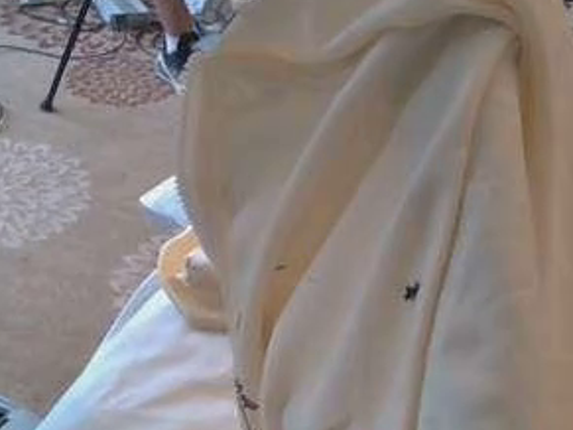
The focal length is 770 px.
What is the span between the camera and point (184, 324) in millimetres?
614

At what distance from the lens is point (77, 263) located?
5.279ft

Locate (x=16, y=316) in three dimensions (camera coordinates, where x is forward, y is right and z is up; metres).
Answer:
(1.475, -0.493, -0.190)

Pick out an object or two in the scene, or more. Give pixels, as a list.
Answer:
- cream cloth (410, 249)

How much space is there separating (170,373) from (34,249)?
114.5cm

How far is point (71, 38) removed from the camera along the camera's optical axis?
6.919 ft

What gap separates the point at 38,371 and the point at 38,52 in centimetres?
124.9

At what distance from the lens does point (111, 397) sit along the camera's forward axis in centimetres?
55.5

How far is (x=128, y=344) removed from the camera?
23.57 inches

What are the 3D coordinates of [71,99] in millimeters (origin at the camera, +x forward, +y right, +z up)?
(2151, -558, 298)

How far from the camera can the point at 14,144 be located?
1.946 meters

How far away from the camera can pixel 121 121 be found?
207.7cm

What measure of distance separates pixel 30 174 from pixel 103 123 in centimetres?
27.9

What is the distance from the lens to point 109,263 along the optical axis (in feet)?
5.300
